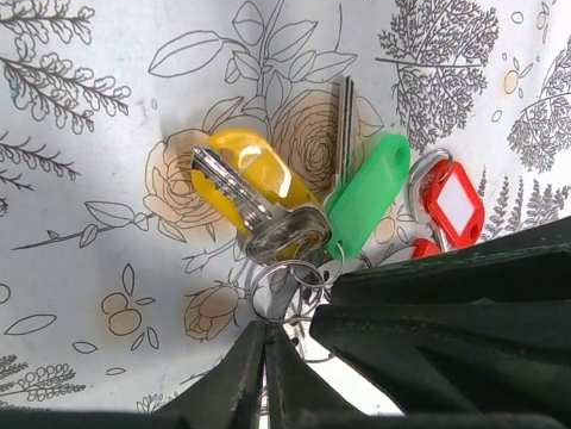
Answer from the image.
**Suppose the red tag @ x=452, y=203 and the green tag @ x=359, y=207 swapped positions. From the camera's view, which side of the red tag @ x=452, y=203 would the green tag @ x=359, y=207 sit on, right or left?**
right

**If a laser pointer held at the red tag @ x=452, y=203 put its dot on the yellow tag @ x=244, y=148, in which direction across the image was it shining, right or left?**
left

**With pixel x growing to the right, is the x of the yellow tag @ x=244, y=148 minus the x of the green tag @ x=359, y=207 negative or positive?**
negative

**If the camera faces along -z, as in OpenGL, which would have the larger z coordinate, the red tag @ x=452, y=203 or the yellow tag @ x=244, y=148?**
the yellow tag

